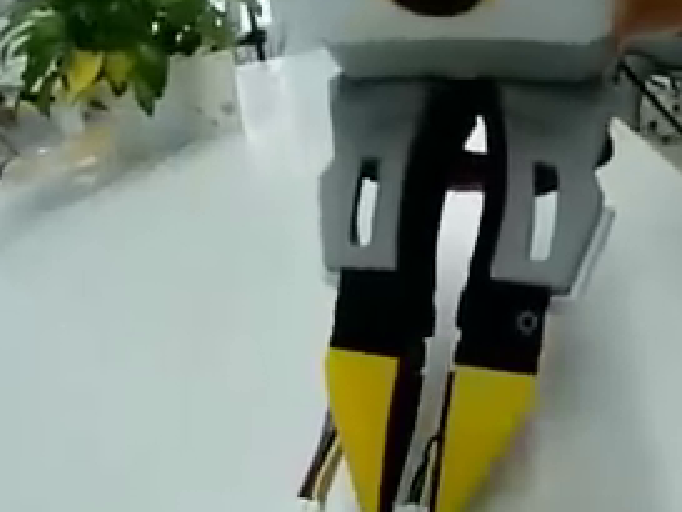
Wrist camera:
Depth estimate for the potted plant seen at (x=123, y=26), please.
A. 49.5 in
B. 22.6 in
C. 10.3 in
B
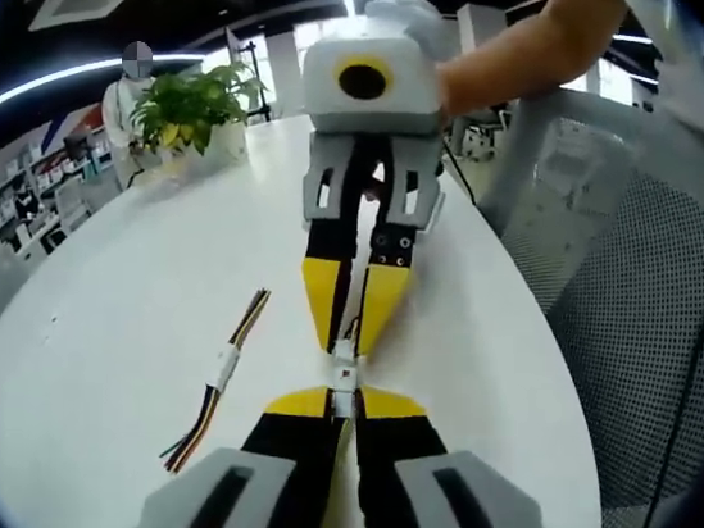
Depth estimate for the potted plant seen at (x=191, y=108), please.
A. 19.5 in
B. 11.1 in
A
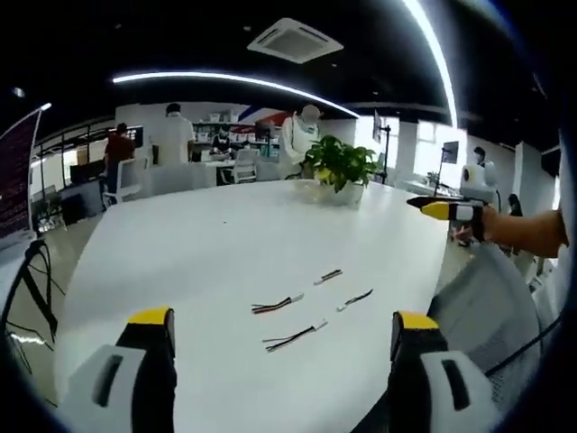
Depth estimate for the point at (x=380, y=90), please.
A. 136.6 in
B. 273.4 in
A
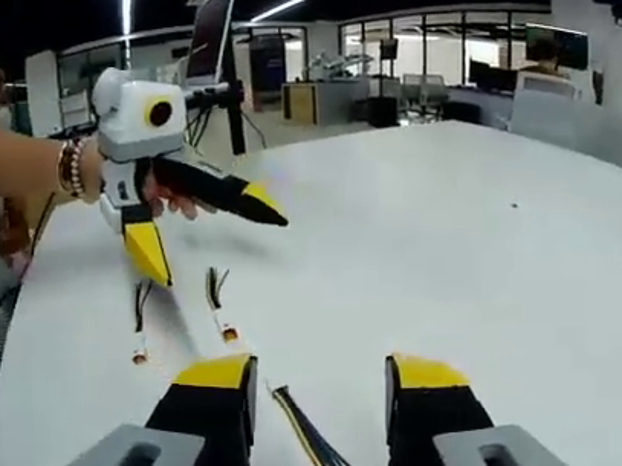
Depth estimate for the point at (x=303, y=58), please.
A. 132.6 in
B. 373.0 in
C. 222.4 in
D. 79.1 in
C
